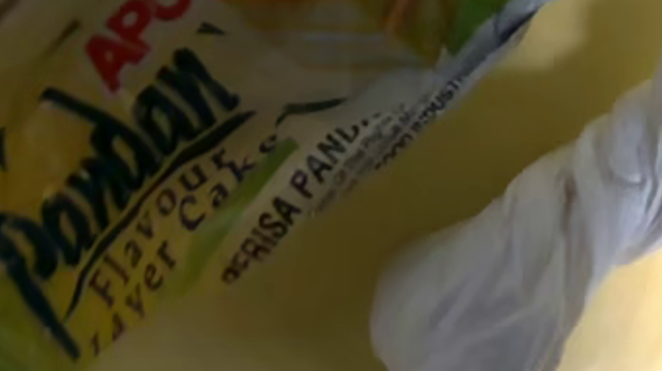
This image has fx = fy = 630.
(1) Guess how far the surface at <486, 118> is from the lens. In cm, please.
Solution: 9.1 cm
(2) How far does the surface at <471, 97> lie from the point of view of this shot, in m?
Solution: 0.090 m
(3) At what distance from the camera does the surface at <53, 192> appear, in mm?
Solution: 83 mm
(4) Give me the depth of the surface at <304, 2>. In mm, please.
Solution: 77 mm
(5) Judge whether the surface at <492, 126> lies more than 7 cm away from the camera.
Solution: yes
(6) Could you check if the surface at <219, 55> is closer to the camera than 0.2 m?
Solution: yes
